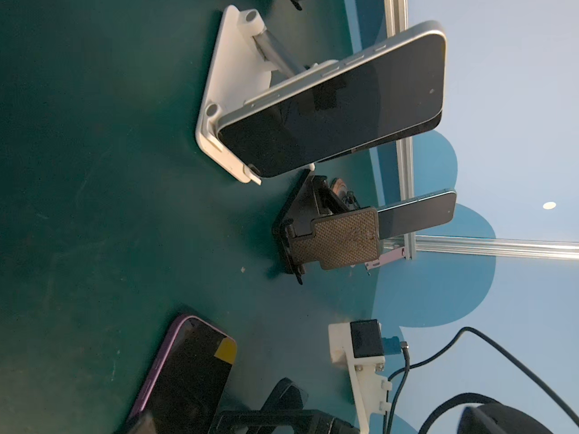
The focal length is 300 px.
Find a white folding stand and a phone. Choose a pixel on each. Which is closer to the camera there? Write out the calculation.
White folding stand: pixel (249, 55), depth ≈ 23.3 cm
Phone: pixel (341, 107), depth ≈ 19.1 cm
Compare the depths: 19.1 < 23.3
Closer: phone
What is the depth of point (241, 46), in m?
0.226
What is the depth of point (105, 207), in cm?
15.2
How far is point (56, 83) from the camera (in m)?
0.130
